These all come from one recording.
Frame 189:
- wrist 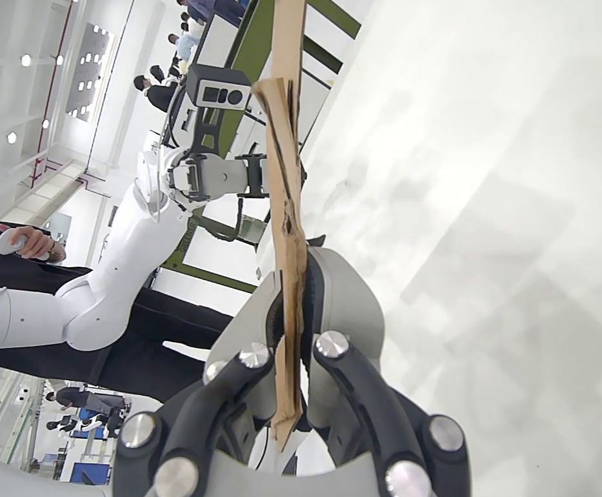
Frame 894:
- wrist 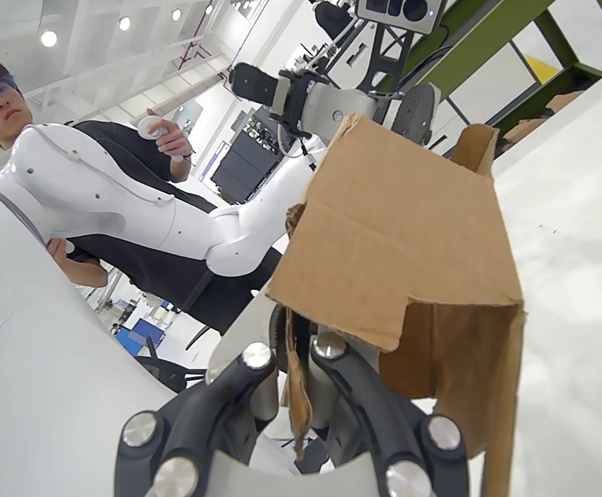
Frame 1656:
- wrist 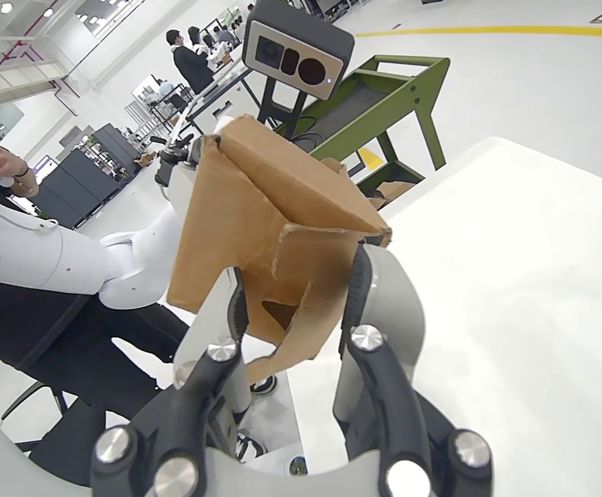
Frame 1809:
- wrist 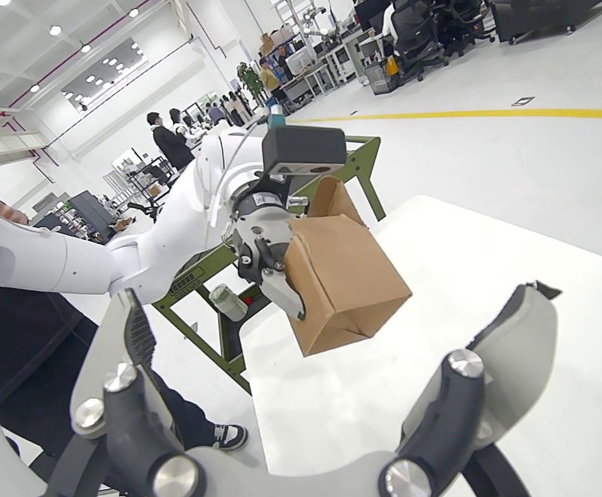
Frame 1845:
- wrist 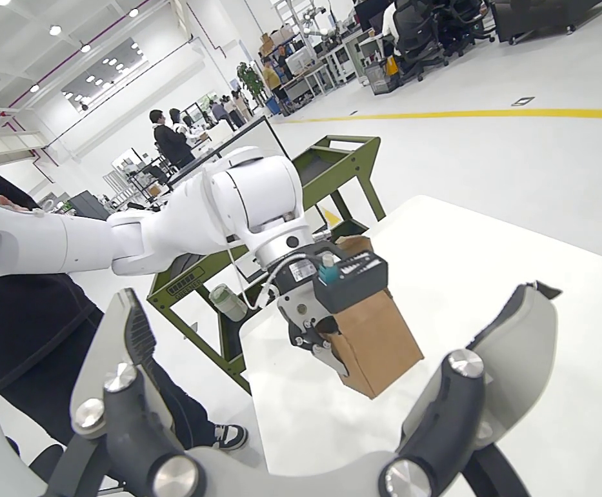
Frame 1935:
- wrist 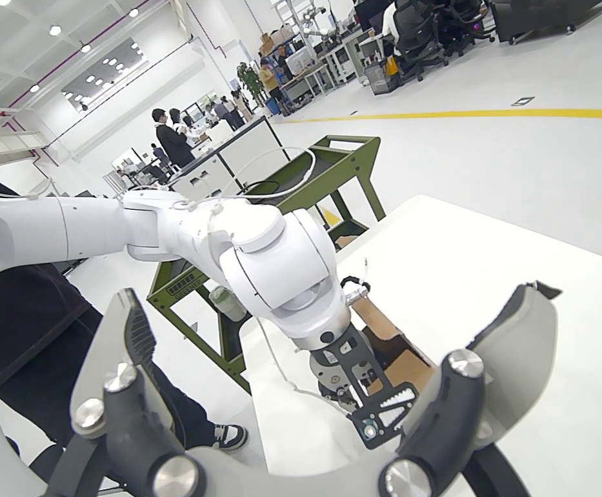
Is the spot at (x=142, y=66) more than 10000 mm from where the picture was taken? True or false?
false

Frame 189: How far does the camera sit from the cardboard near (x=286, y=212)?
109 mm

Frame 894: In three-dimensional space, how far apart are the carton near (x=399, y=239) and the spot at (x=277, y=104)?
189 mm

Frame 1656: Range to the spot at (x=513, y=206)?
499 mm

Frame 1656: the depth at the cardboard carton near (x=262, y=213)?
123 mm

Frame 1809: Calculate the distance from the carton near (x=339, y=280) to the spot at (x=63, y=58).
7782 mm

